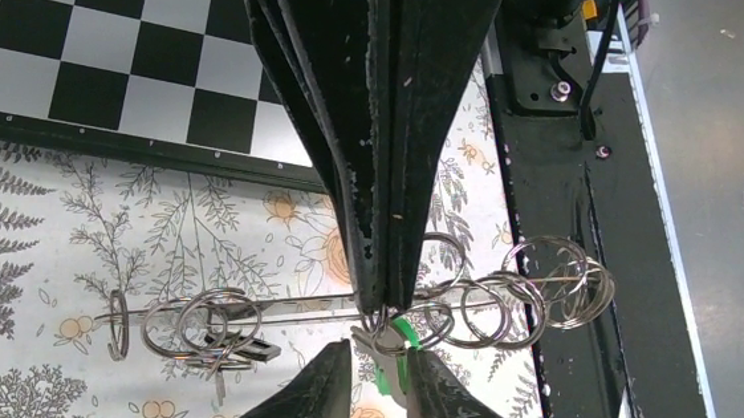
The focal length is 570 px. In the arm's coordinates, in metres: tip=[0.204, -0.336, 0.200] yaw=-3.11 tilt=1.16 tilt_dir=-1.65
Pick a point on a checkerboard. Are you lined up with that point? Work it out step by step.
Checkerboard: at (106, 49)
Spot straight below the gripper: (298, 411)
Offset right in the image ≈ -0.119 m
Offset up in the image ≈ 0.195 m
Image right, in the arm's axes = (cos(yaw), sin(yaw)) = (cos(-3.11), sin(-3.11)) = (-1.000, -0.032)
Image up, in the arm's axes = (-sin(yaw), cos(yaw)) = (0.032, -1.000)
Move = offset right × image right + offset up × image up = -0.119 × (-1.000, -0.032) + 0.195 × (0.032, -1.000) = (0.125, -0.191) m
Goal = tip + move = (0.204, -0.336) + (0.125, -0.191) = (0.329, -0.527) m
Distance to move = √(0.125² + (-0.191)²) = 0.228 m
Lined up (within 0.02 m)? 0.228 ≥ 0.02, so no
